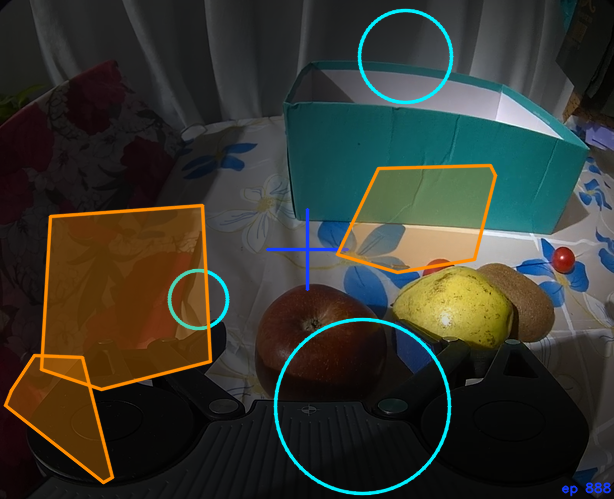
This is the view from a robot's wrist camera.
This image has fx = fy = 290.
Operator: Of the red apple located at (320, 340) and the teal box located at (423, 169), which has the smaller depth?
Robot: red apple
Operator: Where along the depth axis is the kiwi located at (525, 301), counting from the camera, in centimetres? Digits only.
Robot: 14.6
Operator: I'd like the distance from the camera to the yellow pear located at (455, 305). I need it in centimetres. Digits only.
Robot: 13.1
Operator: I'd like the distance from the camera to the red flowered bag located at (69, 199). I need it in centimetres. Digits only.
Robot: 20.4
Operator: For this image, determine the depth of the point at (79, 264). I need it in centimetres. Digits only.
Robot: 20.4
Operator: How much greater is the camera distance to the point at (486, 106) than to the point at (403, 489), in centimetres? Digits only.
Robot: 28.4
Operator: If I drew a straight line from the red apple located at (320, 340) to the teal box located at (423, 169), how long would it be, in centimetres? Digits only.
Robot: 15.9
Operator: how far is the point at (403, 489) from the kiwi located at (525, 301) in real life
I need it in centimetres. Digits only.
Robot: 16.8
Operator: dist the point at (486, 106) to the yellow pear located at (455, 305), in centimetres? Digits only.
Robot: 35.8
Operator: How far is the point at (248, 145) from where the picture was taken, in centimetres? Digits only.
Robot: 38.0
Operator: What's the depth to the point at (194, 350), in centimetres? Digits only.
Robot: 10.1
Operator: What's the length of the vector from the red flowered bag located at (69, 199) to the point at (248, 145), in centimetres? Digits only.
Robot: 25.1
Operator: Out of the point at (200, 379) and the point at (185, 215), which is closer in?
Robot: point at (200, 379)
